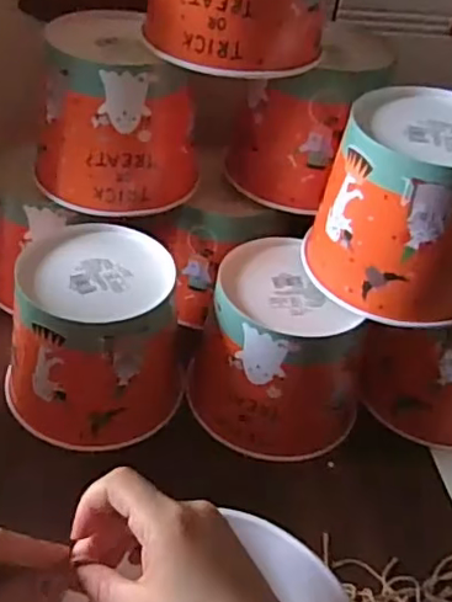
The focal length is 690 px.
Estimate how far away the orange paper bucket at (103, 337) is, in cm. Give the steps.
Edge pixels: (92, 222), (92, 451)
Physical size ≈ 19.9 cm
Size in pixels = 451 - 222 = 229 px
Depth = focal length · physical size / size in pixels = 690 · 19.9 / 229 = 60.0 cm
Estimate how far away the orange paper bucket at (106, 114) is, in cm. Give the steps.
Edge pixels: (116, 9), (116, 217)
Physical size ≈ 18.9 cm
Size in pixels = 217 - 9 = 208 px
Depth = focal length · physical size / size in pixels = 690 · 18.9 / 208 = 62.7 cm
